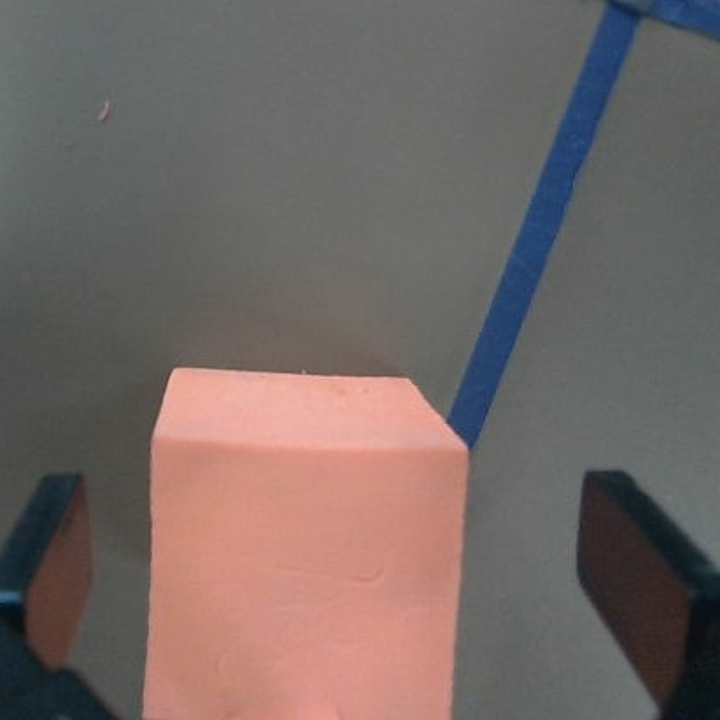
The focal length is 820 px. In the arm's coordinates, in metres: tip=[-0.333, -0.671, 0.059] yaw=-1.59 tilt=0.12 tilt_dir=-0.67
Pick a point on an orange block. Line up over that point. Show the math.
Orange block: pixel (310, 491)
Spot straight below the gripper: (330, 493)
Offset right in the picture ≈ -0.003 m
Offset up in the picture ≈ 0.000 m
Picture right, in the arm's axes = (cos(yaw), sin(yaw)) = (cos(-1.59), sin(-1.59)) = (-0.019, -1.000)
Picture up, in the arm's axes = (-sin(yaw), cos(yaw)) = (1.000, -0.019)
Move = offset right × picture right + offset up × picture up = -0.003 × (-0.019, -1.000) + 0.000 × (1.000, -0.019) = (0.000, 0.003) m
Target = tip + move = (-0.333, -0.671) + (0.000, 0.003) = (-0.333, -0.668) m
Distance to move = √(0.000² + 0.003²) = 0.003 m
Lined up already (within 0.02 m)? 0.003 < 0.02, so yes
